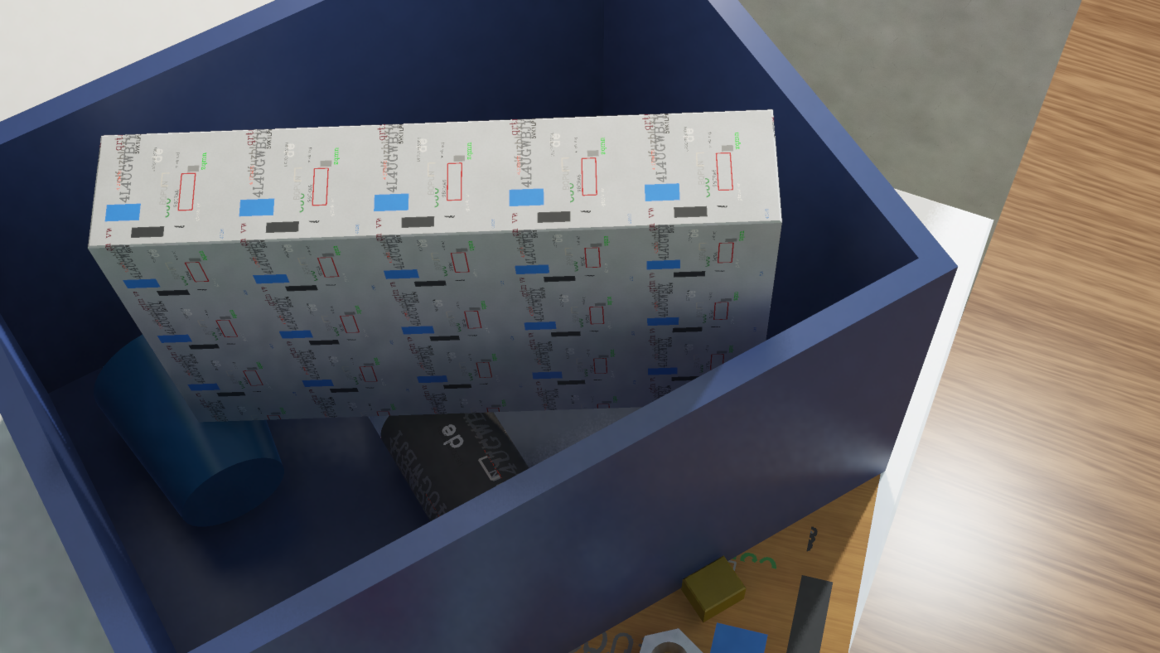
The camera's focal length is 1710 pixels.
The span of the block located at (713, 588) from edge to edge is 3 centimeters.
Of the box located at (442, 260) and the block located at (713, 588), the shallower in depth is the box.
The distance of the box located at (442, 260) from the block located at (713, 588) is about 28 centimeters.
